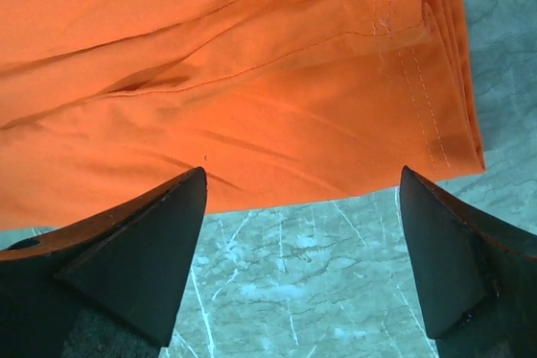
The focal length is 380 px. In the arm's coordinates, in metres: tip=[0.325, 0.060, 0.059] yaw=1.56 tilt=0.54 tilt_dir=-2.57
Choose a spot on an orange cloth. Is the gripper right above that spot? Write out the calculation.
Orange cloth: pixel (278, 46)
Going straight down, the gripper lands at: (332, 133)
Offset right in the image ≈ -0.021 m
Offset up in the image ≈ 0.044 m
Image right, in the arm's axes = (cos(yaw), sin(yaw)) = (cos(1.56), sin(1.56)) = (0.011, 1.000)
Image up, in the arm's axes = (-sin(yaw), cos(yaw)) = (-1.000, 0.011)
Move = offset right × image right + offset up × image up = -0.021 × (0.011, 1.000) + 0.044 × (-1.000, 0.011) = (-0.044, -0.021) m
Target = tip + move = (0.325, 0.060) + (-0.044, -0.021) = (0.281, 0.039) m
Length of the move = √((-0.044)² + (-0.021)²) = 0.049 m
Lined up (within 0.02 m)? 0.049 ≥ 0.02, so no
